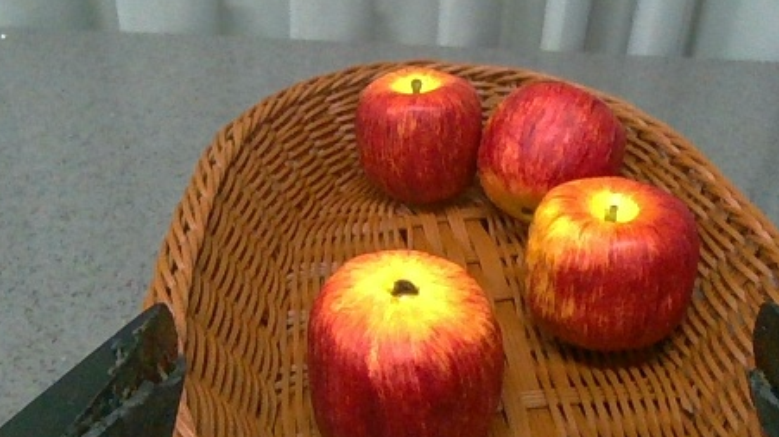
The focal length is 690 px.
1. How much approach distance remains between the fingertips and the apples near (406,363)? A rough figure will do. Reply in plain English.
Projected onto the approach axis, the distance from the fingertips to the apples near (406,363) comes to 7cm.
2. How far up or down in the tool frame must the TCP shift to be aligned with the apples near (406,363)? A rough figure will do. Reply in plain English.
In the tool frame, the vertical correction needed to align with the apples near (406,363) is 9cm down.
